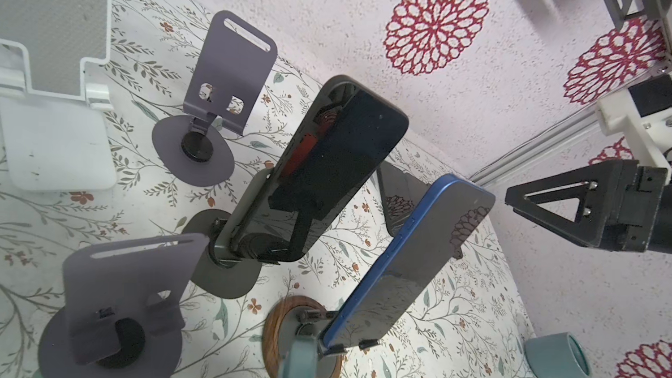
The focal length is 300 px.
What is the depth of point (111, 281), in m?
0.131
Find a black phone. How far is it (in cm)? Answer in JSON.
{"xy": [353, 127], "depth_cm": 17.9}
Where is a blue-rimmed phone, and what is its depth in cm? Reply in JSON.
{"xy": [451, 209], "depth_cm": 18.0}
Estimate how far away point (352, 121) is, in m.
0.176
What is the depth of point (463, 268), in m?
0.545
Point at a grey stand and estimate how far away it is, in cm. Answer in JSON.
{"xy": [239, 52], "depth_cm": 24.8}
